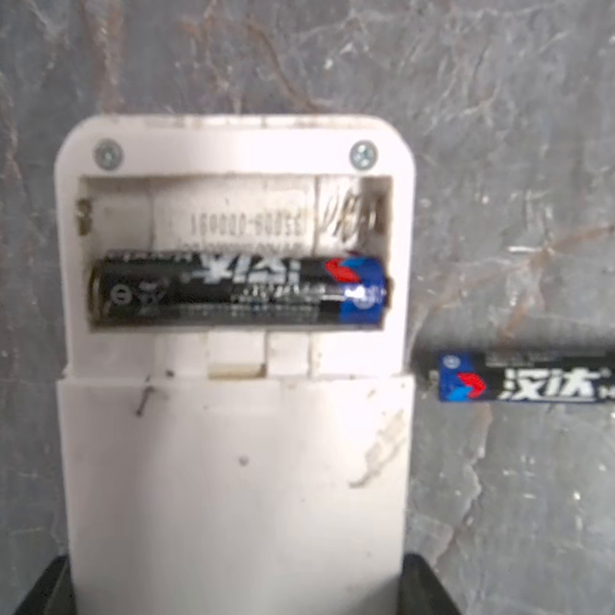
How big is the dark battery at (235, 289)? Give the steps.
Real span ≈ 4.5 cm
Edges: (89, 289), (389, 290)
Apparent span = √((389 − 89)² + (290 − 289)²) = 300 px
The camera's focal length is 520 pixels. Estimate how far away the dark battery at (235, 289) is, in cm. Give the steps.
Depth = focal length × real span ÷ apparent span = 520 × 4.5 ÷ 300 = 7.8 cm
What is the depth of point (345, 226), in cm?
7.9
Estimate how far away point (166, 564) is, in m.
0.083
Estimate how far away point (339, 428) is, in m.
0.079
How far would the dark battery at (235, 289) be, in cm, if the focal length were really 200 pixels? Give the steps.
Depth = focal length × real span ÷ apparent span = 200 × 4.5 ÷ 300 = 3.0 cm
